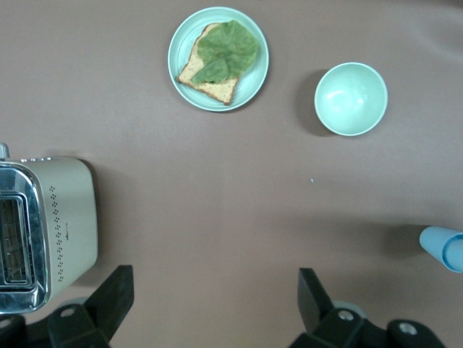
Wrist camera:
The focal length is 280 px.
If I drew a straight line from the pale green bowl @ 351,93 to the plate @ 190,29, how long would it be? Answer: 13.7in
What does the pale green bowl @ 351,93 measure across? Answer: 5.2in
